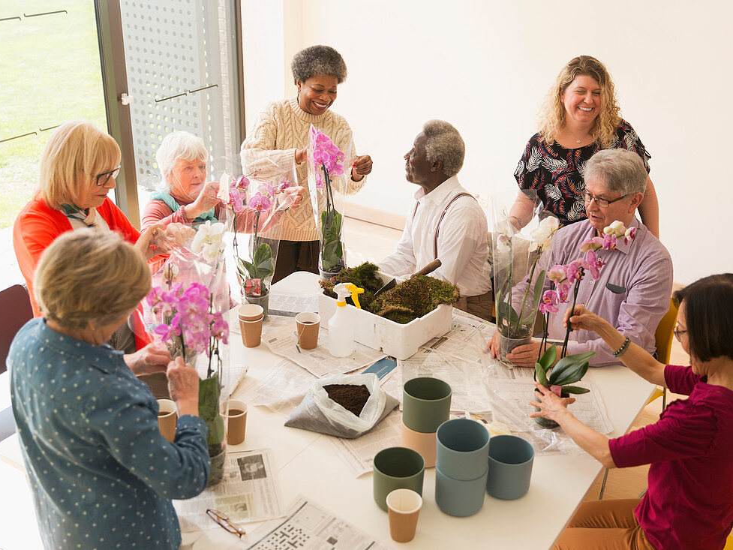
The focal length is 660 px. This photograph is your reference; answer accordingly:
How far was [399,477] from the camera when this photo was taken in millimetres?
1598

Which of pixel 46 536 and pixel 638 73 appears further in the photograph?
pixel 638 73

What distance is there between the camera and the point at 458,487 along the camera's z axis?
5.17 feet

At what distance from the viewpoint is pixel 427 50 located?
5.18 m

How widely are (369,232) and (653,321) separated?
3.52 m

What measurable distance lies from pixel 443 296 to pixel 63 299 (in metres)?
1.45

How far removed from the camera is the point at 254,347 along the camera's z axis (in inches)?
92.6

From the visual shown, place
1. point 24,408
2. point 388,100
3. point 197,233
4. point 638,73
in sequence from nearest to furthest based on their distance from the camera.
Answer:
point 24,408, point 197,233, point 638,73, point 388,100

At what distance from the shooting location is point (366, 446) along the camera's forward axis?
185cm

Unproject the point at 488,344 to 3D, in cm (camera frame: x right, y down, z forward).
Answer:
(44, 25, 238)

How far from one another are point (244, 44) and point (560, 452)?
4.69m

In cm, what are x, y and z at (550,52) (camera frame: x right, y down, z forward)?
(131, -158, 466)

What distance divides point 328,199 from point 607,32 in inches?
110

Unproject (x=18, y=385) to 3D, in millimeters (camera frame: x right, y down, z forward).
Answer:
(-683, 216, 1287)

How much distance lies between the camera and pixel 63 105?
4018 mm

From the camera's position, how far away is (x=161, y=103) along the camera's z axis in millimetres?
4886

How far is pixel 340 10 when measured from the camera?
17.9 feet

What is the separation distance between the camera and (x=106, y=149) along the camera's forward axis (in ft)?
7.12

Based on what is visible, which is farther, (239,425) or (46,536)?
(239,425)

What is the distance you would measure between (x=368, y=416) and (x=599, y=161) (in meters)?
1.30

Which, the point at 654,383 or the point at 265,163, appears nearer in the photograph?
the point at 654,383

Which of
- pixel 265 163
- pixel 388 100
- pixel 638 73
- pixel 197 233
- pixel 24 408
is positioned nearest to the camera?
pixel 24 408

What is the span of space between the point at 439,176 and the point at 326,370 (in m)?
1.12
